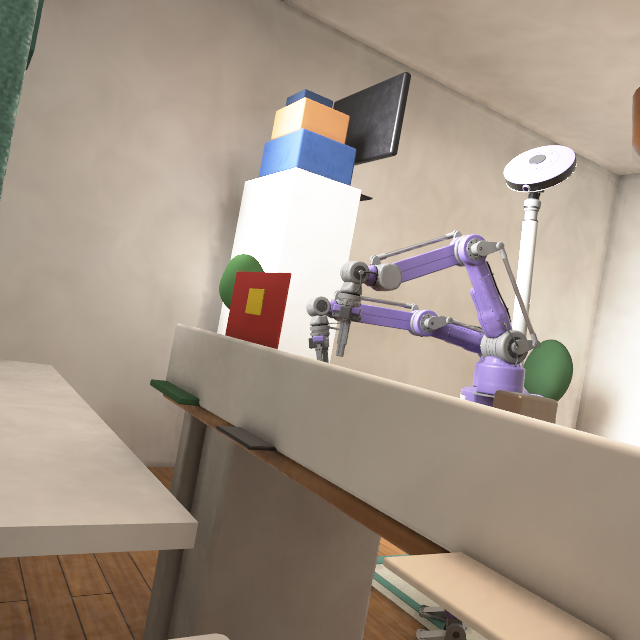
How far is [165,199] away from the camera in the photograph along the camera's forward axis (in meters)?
3.456

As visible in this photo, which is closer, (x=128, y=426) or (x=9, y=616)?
(x=9, y=616)

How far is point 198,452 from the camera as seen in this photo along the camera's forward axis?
5.364ft

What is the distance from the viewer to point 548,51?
12.336 ft

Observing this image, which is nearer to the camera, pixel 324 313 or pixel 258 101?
pixel 324 313

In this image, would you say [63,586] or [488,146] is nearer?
[63,586]

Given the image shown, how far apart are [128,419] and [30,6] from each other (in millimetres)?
2982

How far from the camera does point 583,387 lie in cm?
571.6

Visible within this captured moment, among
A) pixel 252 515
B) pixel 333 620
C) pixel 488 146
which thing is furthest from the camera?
pixel 488 146

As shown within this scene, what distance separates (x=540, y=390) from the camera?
15.138 feet

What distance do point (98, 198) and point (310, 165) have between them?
1.196m

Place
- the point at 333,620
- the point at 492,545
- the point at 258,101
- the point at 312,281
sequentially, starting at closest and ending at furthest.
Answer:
the point at 492,545
the point at 333,620
the point at 312,281
the point at 258,101

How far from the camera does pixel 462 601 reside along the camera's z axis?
545 mm

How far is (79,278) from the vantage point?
10.642ft

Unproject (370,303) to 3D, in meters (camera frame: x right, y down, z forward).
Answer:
(0.369, -0.120, 4.301)

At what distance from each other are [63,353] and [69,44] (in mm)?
1649

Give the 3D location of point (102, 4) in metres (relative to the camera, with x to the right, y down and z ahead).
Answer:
(-1.178, -1.709, 3.191)

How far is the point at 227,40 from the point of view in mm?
3573

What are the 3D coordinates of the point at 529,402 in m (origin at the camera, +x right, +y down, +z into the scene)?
(0.362, 0.143, 1.019)

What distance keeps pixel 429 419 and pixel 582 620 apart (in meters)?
0.278

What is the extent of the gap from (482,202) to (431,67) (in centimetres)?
115.2

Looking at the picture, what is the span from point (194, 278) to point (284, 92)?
1.345 meters

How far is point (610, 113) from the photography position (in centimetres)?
446.9
